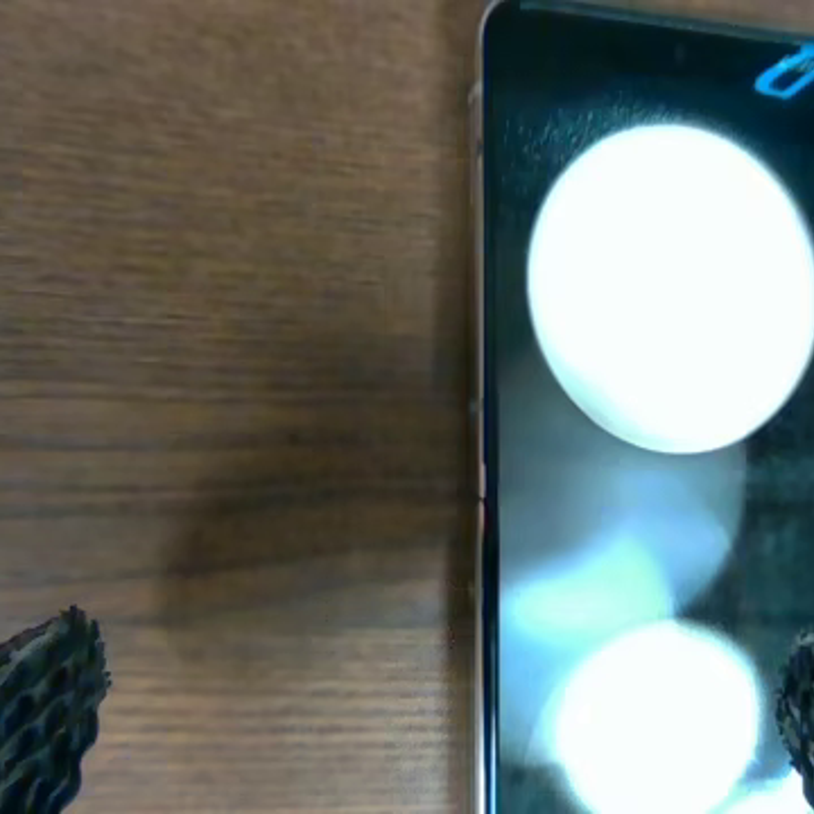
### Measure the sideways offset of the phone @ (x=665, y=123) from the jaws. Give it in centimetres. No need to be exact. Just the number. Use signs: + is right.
4

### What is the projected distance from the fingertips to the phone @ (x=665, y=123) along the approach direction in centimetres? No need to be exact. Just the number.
7

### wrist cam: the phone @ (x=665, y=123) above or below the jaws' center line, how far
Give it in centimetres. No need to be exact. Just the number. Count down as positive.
-6

